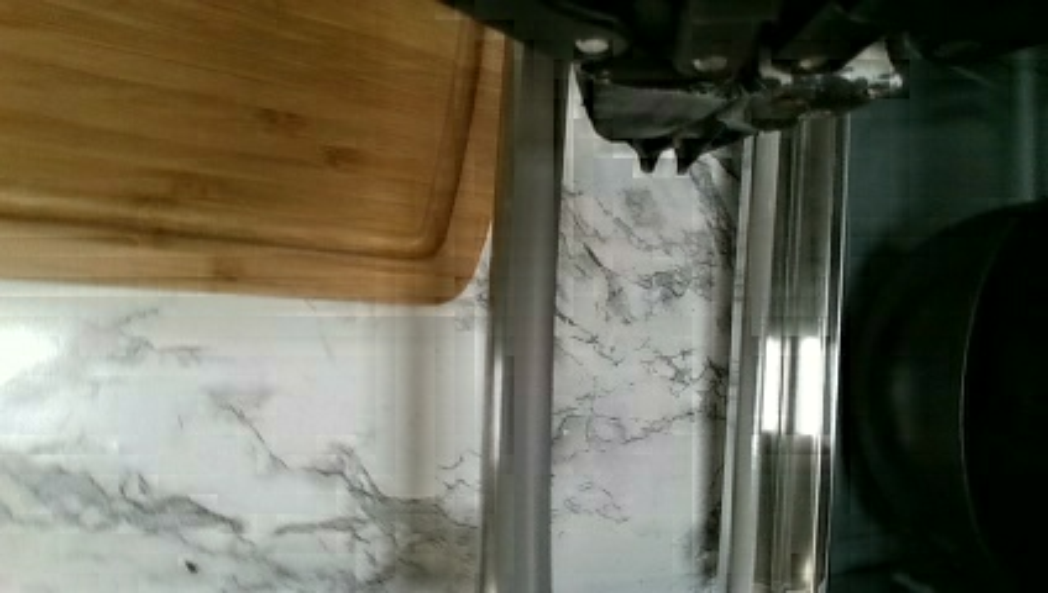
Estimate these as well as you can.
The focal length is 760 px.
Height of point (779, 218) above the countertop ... 3 centimetres
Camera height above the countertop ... 25 centimetres
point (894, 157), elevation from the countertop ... 3 centimetres
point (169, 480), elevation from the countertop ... 0 centimetres
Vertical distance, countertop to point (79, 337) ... 0 centimetres
